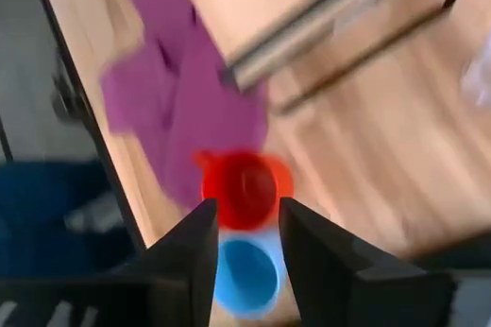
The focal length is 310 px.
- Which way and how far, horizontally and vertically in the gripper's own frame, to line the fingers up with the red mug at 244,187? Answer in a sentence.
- To line the gripper up with the red mug at 244,187 in its own frame, it should move 1.7 cm right and 12.4 cm down.
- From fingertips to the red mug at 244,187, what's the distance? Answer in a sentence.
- The distance from the fingertips to the red mug at 244,187 is 29.7 cm.
